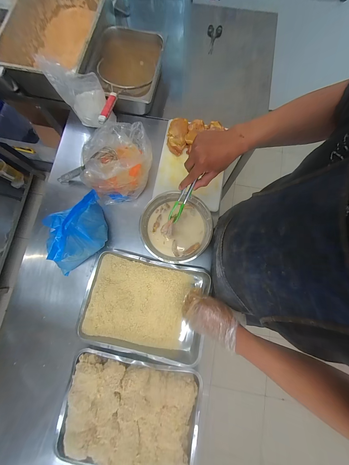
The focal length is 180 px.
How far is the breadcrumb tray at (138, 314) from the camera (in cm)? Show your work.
Opposite edges: (80, 312), (200, 340)
Actual size ≈ 39.5 cm
Apparent size = √((200 - 80)² + (340 - 312)²) = 123 px
Distance from the camera = focal length × actual size / apparent size = 180 × 39.5 / 123 = 57.8 cm
